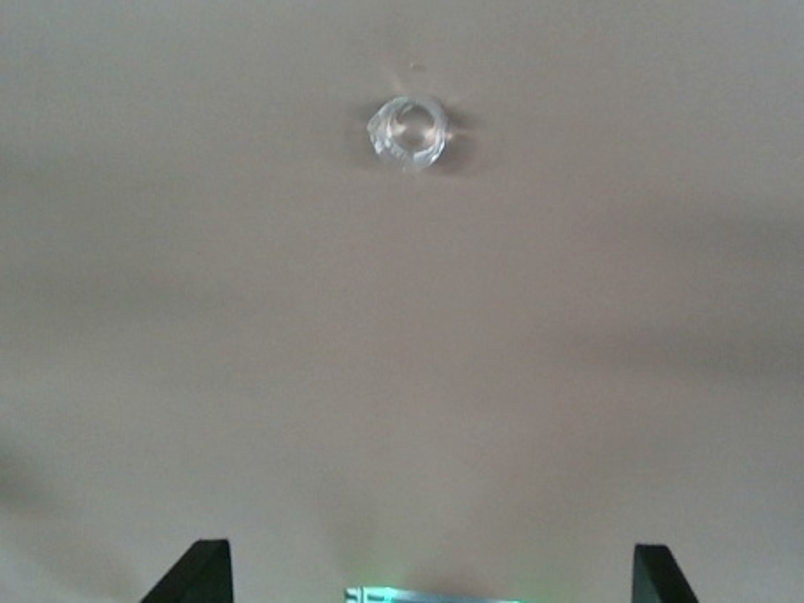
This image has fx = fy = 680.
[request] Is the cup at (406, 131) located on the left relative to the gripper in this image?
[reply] Yes.
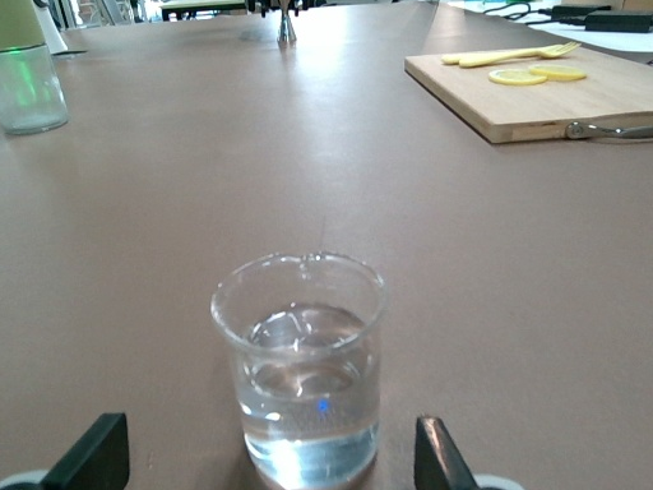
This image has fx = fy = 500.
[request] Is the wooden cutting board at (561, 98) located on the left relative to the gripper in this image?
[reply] No.
